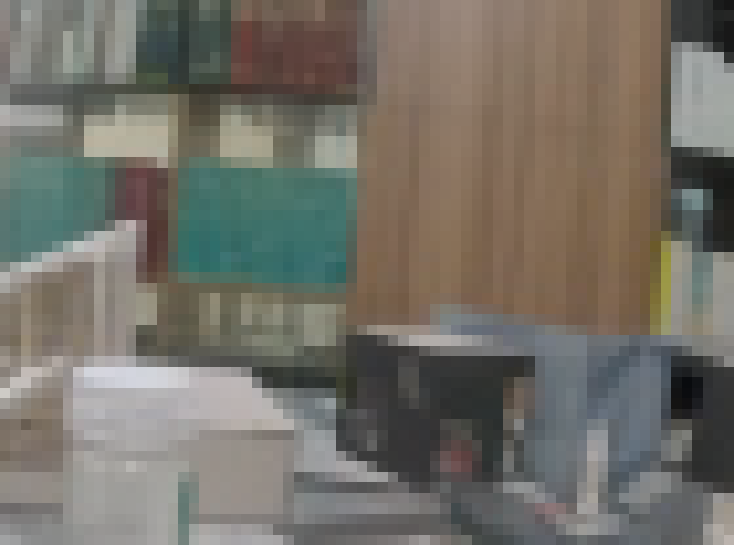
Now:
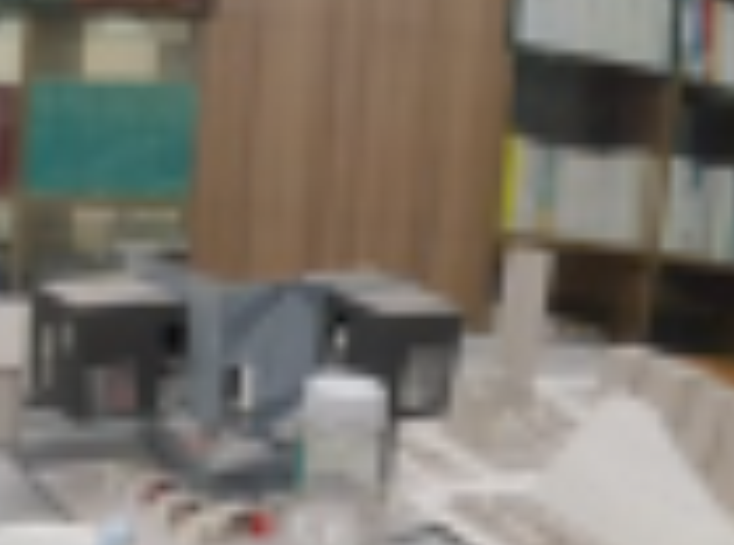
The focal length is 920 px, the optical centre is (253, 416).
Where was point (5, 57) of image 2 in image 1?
[157, 135]
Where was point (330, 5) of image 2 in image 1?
[490, 98]
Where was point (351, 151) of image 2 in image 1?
[510, 249]
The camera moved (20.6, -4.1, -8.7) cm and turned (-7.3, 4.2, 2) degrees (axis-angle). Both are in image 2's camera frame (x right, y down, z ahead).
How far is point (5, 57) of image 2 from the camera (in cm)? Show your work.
Match in image 1: (157, 135)
Lens distortion: too large to triangulate
Depth ≈ 218.1 cm
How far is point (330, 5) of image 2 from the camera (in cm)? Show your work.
Match in image 1: (490, 98)
Lens distortion: too large to triangulate
Depth ≈ 209.5 cm
